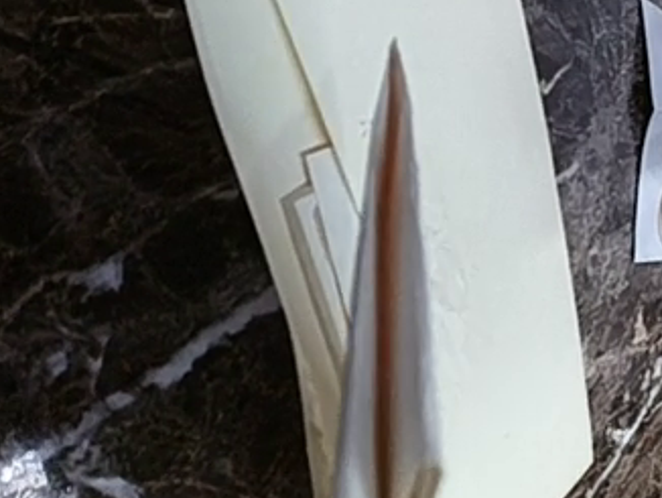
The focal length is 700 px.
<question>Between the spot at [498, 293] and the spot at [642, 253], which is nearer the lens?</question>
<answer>I'd say the spot at [498, 293].</answer>
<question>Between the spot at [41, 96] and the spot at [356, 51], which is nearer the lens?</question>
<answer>I'd say the spot at [41, 96].</answer>
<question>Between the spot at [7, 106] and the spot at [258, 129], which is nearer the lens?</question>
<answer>I'd say the spot at [7, 106].</answer>
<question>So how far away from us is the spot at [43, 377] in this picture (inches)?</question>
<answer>About 4.9 inches.</answer>
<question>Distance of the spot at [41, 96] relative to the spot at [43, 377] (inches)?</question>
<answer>Estimated: 2.0 inches.</answer>
